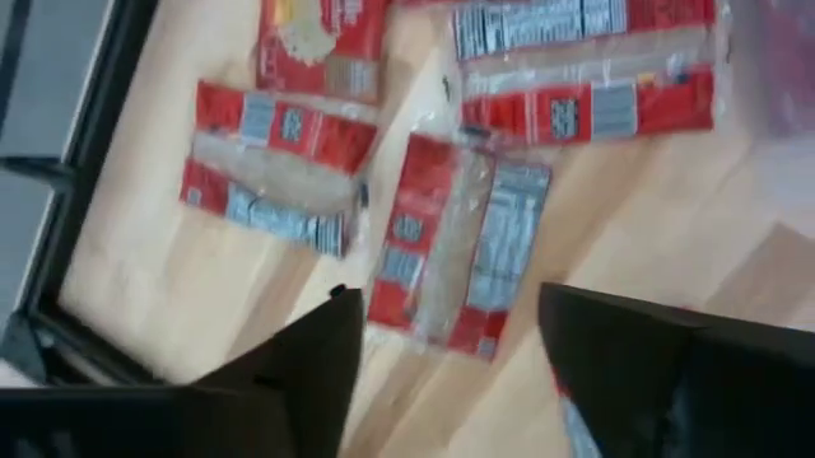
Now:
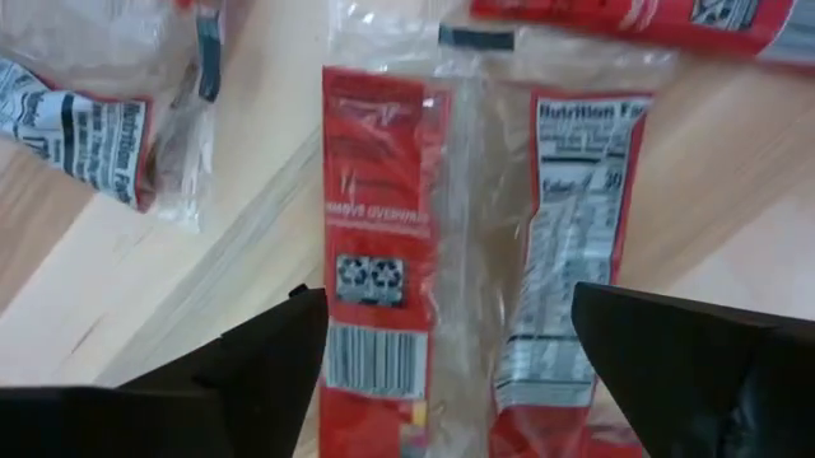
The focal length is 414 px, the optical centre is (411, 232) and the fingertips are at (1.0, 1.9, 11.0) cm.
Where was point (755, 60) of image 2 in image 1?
[592, 143]
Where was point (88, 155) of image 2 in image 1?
[323, 241]
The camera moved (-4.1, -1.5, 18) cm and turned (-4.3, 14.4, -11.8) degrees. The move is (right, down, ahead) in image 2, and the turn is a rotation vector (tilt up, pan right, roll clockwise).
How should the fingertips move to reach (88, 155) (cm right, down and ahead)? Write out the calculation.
Same point in image 1: (323, 241)
Lens distortion: small
Corrected for the turn = (323, 241) rotated by (4.3, -14.4, 11.8) degrees = (209, 178)
Parallax in x = 209 - 88 = 121 px
Pixels from centre = 209 - 411 = -202 px
Depth = (focal length * move right - pixels from centre * move ahead) / parallax = (414 * (-4.1) - (-202) * 18) / 121 = (-1697.4 - (-3636)) / 121 = 1938.6 / 121 = 16.0 cm
Right of the camera ≈ -12.7 cm
Down from the camera ≈ -3.0 cm
From the fingertips = (right, down, depth) - fingertips = (-12.7, -3.0, 16.0) - (1.0, 1.9, 11.0) = (-13.7, -4.9, 5.0) cm
Between the fingers? no
